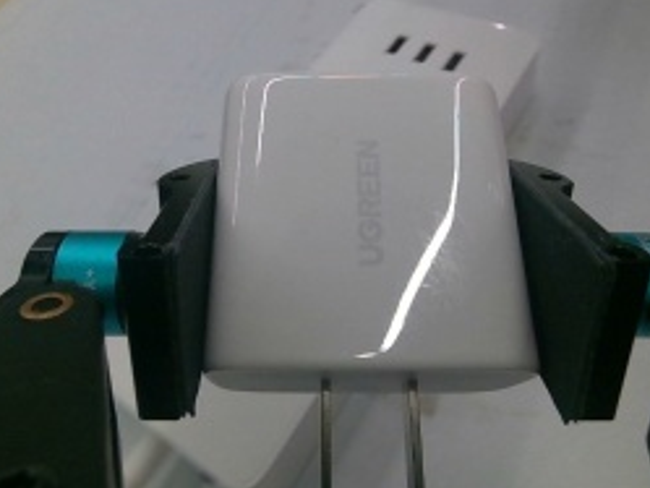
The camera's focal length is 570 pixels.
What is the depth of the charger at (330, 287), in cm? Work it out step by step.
Actual span ≈ 4.7 cm
Edge pixels: (212, 287), (523, 287)
Span in the image = 523 - 212 = 311 px
Depth = focal length · actual span / span in the image = 570 · 4.7 / 311 = 8.6 cm
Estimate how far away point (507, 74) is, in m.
0.235
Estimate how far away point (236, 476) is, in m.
0.164
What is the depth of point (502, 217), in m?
0.088
